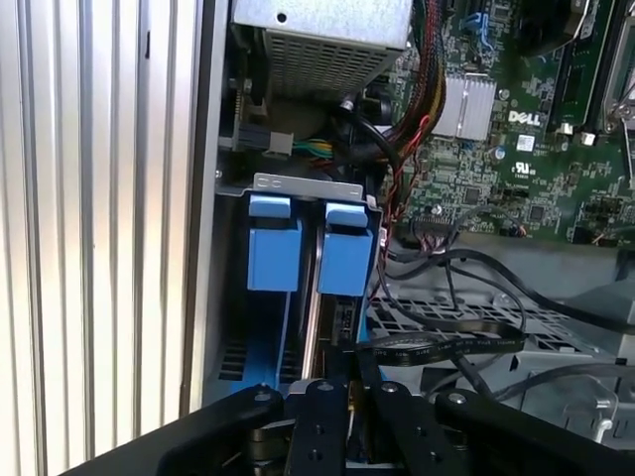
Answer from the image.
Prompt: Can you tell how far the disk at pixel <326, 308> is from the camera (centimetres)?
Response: 17.4 cm

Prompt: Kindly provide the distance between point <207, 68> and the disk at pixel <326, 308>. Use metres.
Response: 0.106 m

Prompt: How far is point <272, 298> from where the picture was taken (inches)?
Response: 11.5 in

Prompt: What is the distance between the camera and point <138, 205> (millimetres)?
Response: 297 mm

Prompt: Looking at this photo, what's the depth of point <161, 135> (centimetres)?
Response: 29.2 cm

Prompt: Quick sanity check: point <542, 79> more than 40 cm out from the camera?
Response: no

